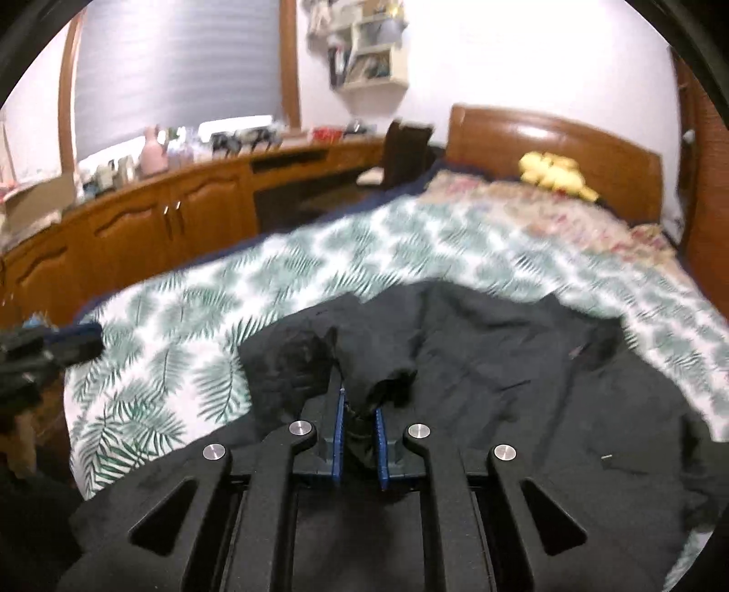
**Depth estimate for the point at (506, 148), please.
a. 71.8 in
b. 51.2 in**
b

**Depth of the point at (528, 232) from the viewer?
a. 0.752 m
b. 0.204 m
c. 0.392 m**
a

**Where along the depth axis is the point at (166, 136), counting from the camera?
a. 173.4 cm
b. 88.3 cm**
b

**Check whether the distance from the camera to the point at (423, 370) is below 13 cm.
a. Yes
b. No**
b

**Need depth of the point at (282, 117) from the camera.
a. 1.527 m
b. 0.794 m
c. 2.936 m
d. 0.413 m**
a

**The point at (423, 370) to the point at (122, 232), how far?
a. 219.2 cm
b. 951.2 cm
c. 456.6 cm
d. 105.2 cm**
d

